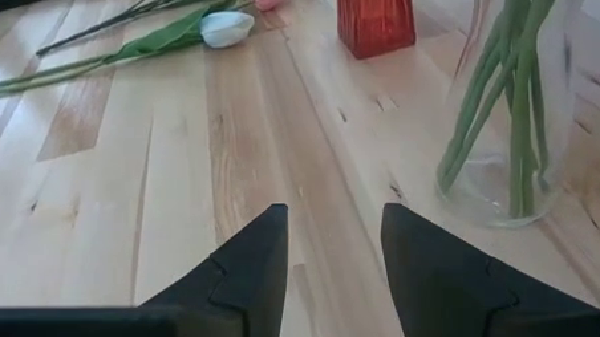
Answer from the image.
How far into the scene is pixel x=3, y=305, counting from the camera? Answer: about 22.7 cm
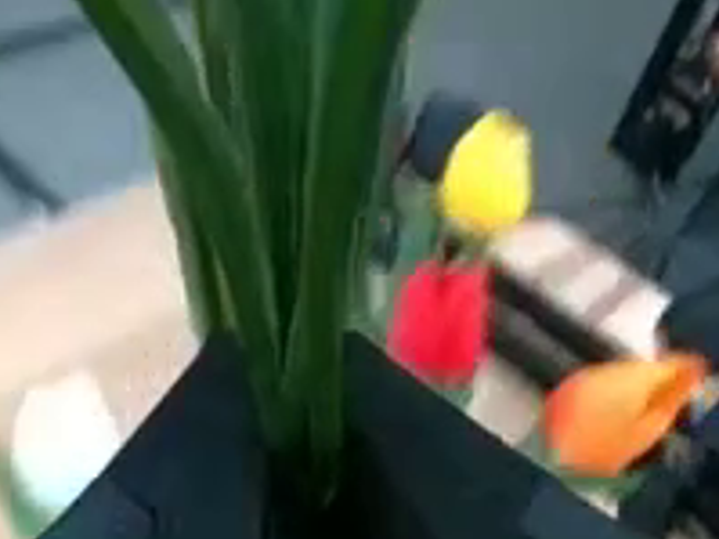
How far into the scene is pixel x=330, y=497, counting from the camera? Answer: about 9.0 cm
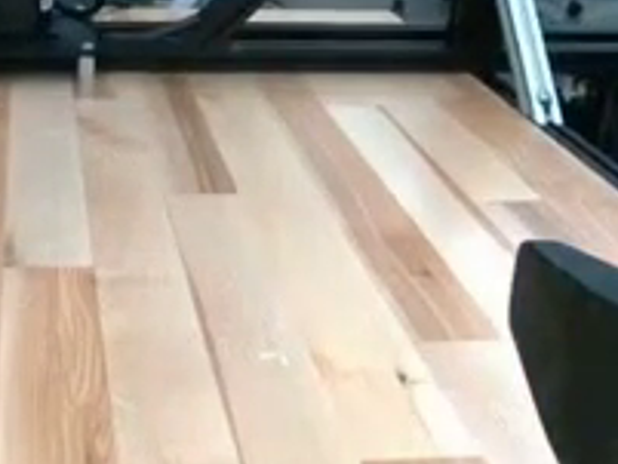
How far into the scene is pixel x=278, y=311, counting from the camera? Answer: about 47.9 cm
